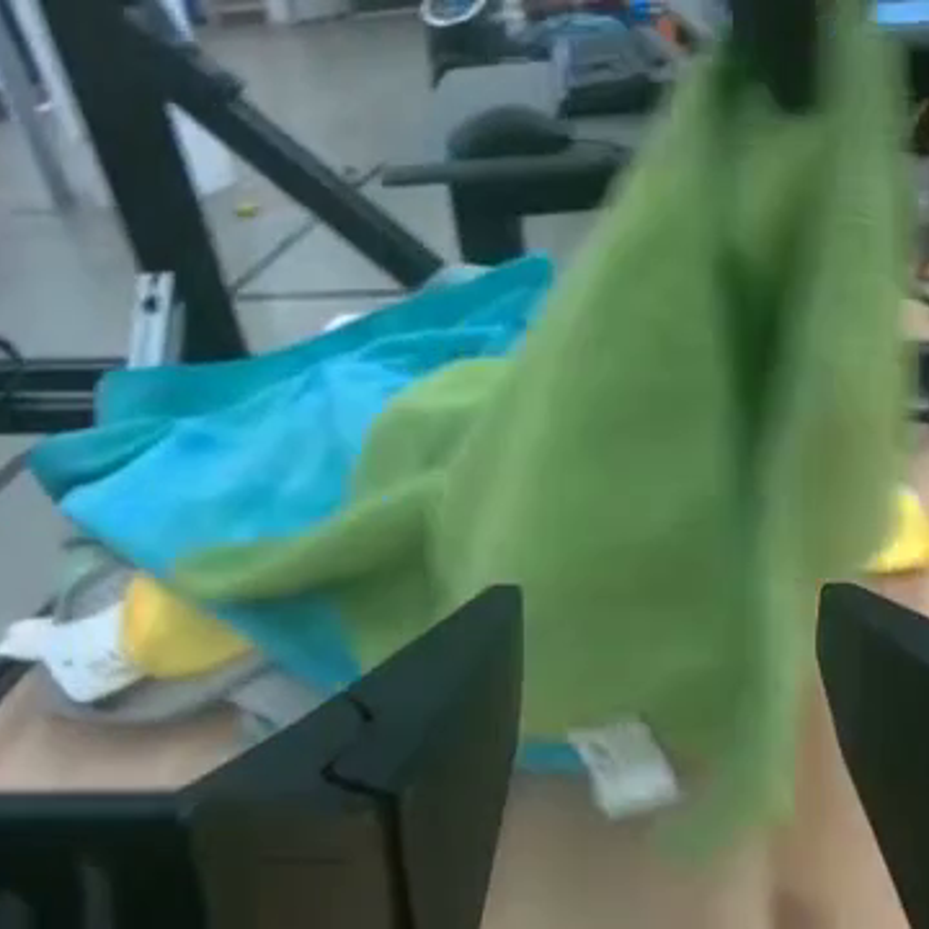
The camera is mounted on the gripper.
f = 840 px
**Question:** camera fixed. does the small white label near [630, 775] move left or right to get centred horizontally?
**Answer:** left

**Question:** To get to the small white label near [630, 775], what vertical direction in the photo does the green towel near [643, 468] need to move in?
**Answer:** down

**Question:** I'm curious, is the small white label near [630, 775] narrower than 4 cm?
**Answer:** yes

